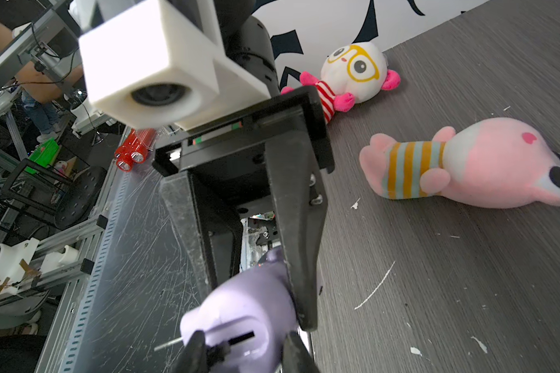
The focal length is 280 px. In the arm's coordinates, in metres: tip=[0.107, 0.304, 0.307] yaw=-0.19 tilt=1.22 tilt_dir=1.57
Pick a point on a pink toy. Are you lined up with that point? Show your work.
Pink toy: pixel (492, 165)
Where the gripper would land, going straight down: (253, 343)
Error right in the picture ≈ 0.176 m
Error up in the picture ≈ 0.181 m
Picture right, in the arm's axes = (cos(yaw), sin(yaw)) = (cos(-0.19), sin(-0.19)) = (0.982, -0.189)
Picture up, in the arm's axes = (-sin(yaw), cos(yaw)) = (0.189, 0.982)
Move = error right × picture right + error up × picture up = 0.176 × (0.982, -0.189) + 0.181 × (0.189, 0.982) = (0.207, 0.144) m
Target = tip + move = (0.107, 0.304) + (0.207, 0.144) = (0.314, 0.448) m
Distance to move = √(0.207² + 0.144²) = 0.252 m
Lined up (within 0.02 m)? 0.252 ≥ 0.02, so no
